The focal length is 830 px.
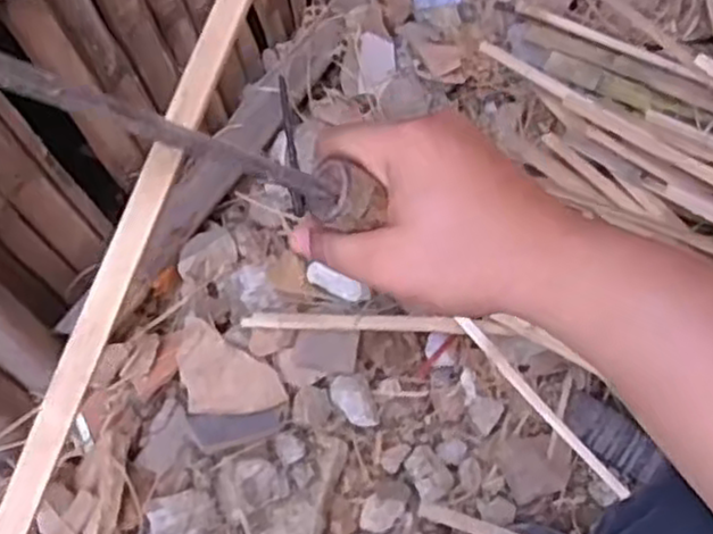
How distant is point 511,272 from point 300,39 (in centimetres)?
62.3

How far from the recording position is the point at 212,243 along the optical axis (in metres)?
0.804

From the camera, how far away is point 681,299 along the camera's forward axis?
1.048 feet

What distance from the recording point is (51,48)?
659mm

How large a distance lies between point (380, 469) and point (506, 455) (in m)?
0.118

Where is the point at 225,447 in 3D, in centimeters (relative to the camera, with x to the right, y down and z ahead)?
(-11.3, 15.7, 74.3)

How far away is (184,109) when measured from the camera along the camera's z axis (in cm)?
34.1

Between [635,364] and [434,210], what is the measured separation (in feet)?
0.329

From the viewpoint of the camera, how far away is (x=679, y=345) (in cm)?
31.1

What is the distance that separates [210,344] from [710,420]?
1.729 feet

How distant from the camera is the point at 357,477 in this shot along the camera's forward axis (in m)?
0.770

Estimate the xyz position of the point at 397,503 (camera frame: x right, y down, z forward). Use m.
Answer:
(0.039, 0.213, 0.760)

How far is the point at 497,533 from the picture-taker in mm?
707

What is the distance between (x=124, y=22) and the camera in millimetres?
708

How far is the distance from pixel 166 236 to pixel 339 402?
220 mm

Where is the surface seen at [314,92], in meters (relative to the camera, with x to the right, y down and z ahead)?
(-0.045, -0.194, 0.919)

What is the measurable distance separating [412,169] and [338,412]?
0.470m

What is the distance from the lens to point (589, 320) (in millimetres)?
328
